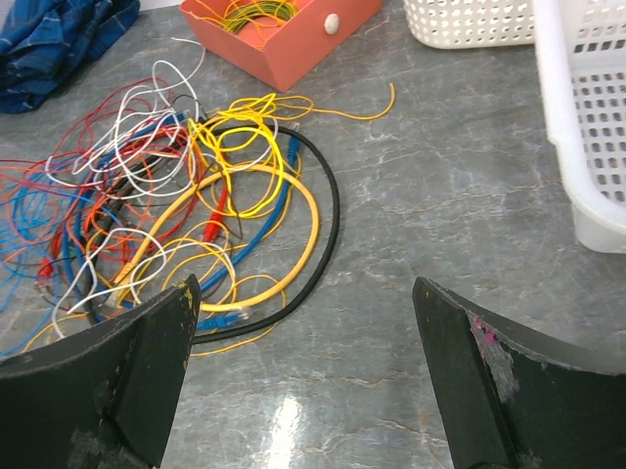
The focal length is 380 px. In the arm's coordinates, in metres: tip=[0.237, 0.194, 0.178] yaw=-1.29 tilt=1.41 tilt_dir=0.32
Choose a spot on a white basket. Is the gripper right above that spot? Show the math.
White basket: pixel (440, 23)
Spot straight below the gripper: (368, 371)
Error right in the image ≈ 0.109 m
Error up in the image ≈ 0.320 m
Image right, in the arm's axes = (cos(yaw), sin(yaw)) = (cos(-1.29), sin(-1.29)) = (0.277, -0.961)
Image up, in the arm's axes = (-sin(yaw), cos(yaw)) = (0.961, 0.277)
Move = error right × image right + error up × image up = 0.109 × (0.277, -0.961) + 0.320 × (0.961, 0.277) = (0.338, -0.016) m
Goal = tip + move = (0.237, 0.194) + (0.338, -0.016) = (0.575, 0.178) m
Distance to move = √(0.338² + (-0.016)²) = 0.338 m
Lined up (within 0.02 m)? 0.338 ≥ 0.02, so no
